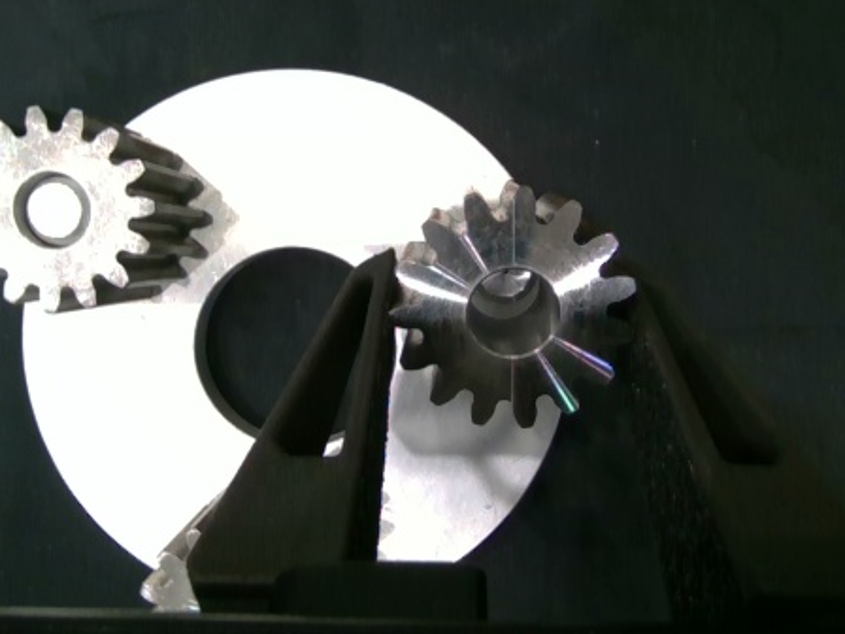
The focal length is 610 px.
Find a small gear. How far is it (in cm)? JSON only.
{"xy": [83, 219], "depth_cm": 12.4}
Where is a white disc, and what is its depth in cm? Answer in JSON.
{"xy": [327, 159], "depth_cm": 15.1}
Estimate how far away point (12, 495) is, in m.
0.16
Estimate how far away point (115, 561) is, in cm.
16.2
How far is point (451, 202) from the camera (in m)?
0.15
